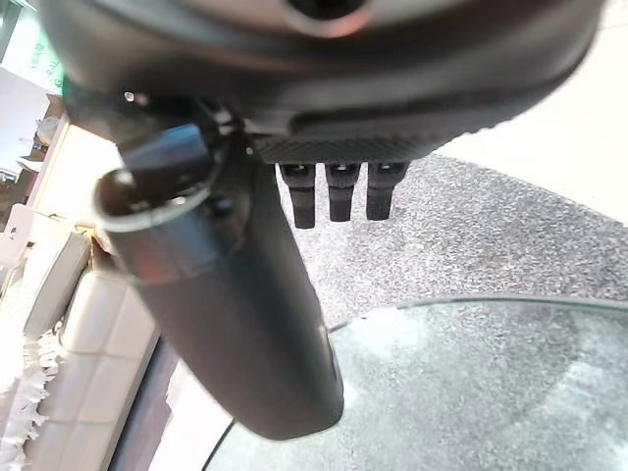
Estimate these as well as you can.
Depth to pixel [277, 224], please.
70 mm

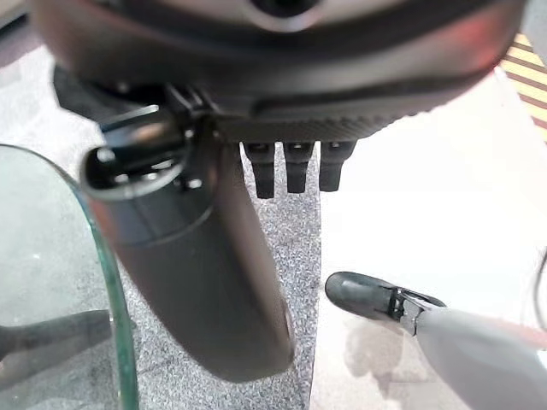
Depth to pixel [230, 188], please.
73 mm

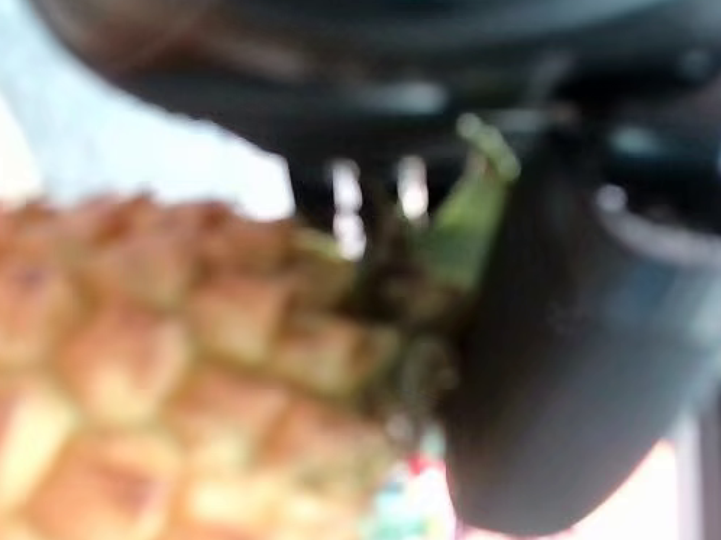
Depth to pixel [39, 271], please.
82 mm

